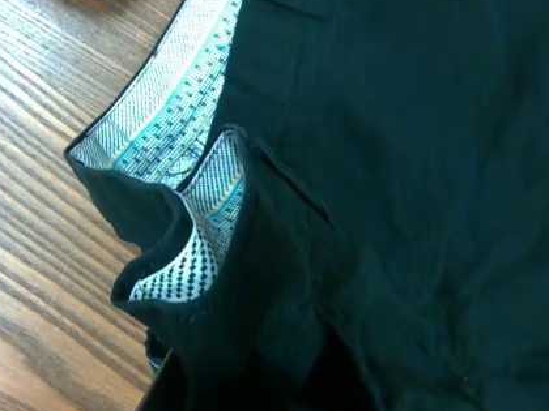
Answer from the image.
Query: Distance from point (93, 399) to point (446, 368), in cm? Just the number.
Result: 21.6
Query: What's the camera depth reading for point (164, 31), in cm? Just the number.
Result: 22.0
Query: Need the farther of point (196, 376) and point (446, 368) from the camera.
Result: point (446, 368)
